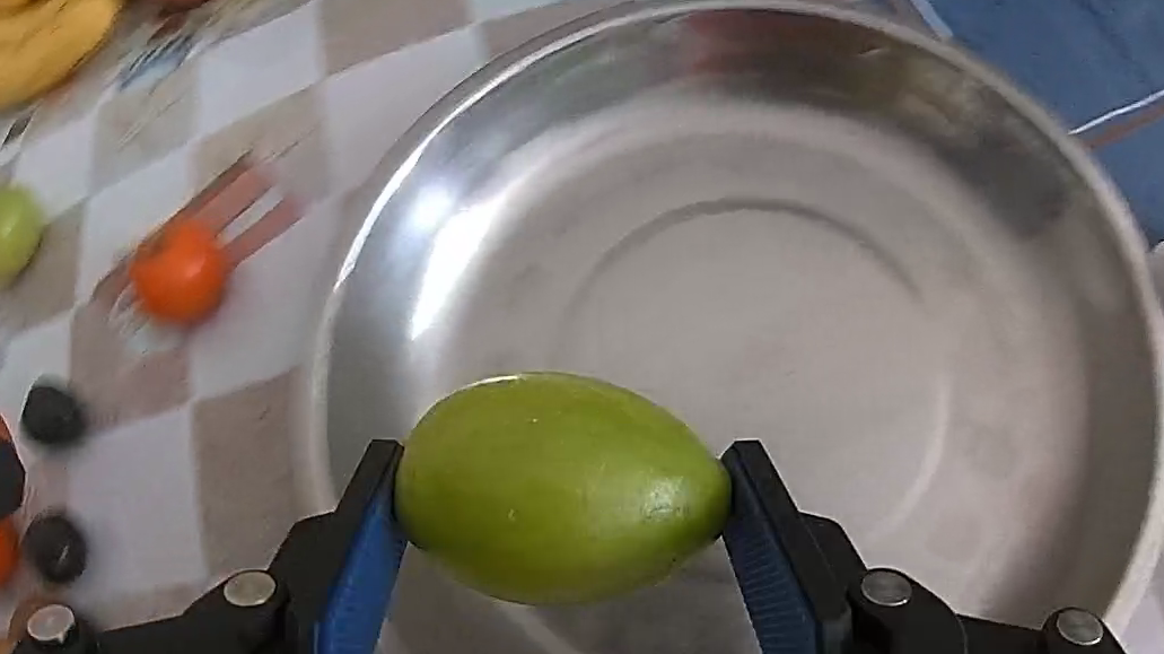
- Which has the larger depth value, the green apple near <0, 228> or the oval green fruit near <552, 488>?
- The farther one is the green apple.
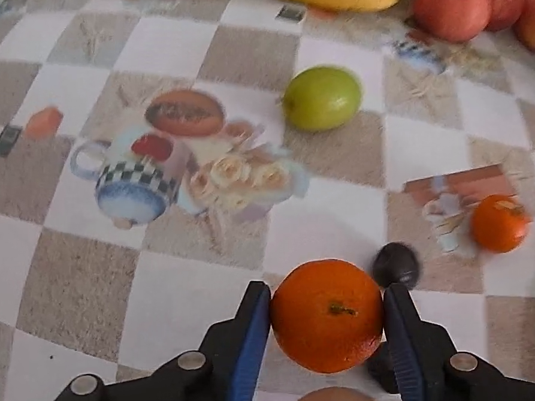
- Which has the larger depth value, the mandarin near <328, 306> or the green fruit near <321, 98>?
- The farther one is the green fruit.
